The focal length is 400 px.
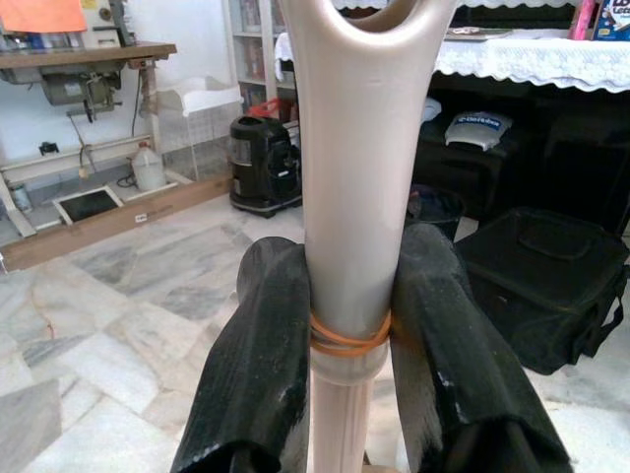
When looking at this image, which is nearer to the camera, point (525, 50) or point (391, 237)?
point (391, 237)

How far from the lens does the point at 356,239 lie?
78 millimetres

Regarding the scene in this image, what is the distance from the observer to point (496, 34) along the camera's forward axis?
49.75 inches

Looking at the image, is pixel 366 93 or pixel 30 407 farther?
pixel 30 407

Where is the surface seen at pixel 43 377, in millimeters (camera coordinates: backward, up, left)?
(-1053, -373, 730)

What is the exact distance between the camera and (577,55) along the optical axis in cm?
111.3

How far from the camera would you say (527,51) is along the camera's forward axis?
3.879 ft

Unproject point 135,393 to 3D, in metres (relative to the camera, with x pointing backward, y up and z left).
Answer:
(-1.009, -0.397, 0.468)

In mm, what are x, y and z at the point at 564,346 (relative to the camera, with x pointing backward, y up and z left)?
(-1004, -275, -615)

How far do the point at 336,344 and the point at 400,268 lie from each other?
22mm

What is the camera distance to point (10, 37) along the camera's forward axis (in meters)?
1.486

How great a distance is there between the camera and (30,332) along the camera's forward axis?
47.04 inches

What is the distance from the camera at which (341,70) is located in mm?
62

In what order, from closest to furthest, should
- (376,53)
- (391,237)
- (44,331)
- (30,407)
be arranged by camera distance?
(376,53)
(391,237)
(30,407)
(44,331)

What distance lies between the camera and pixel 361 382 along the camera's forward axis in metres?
0.107

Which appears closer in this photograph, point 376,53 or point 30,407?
point 376,53

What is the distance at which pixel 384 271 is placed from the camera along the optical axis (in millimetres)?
85

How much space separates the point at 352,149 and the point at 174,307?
4.342 feet

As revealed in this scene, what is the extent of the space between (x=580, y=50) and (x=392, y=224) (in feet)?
4.431

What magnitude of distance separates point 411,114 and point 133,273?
60.81 inches

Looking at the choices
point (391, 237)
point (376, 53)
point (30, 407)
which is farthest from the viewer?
point (30, 407)

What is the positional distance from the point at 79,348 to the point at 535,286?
1243mm
